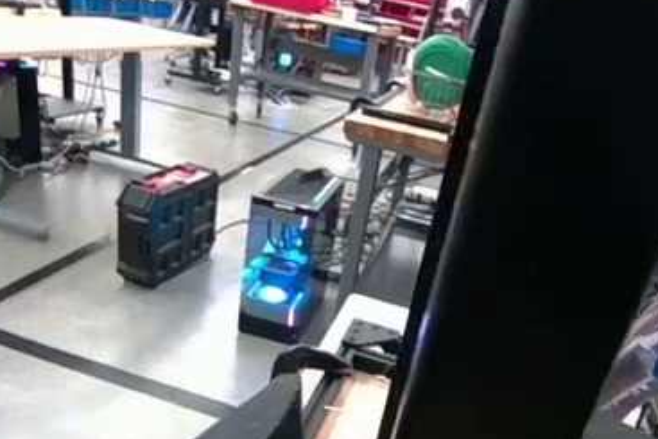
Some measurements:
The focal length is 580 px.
(1) Tell me the sideways distance I'd have to cover to line up with the dark upright bar @ (x=497, y=334). Give it in meters. Leave out the unit. Use signs: + is right.
Solution: +0.006
(2) What is the depth value of the dark upright bar @ (x=497, y=334) (meters)? Leave out the unit.
Solution: 0.064
(3) I want to point straight at the dark upright bar @ (x=497, y=334). In my camera view, up or down?
Solution: up
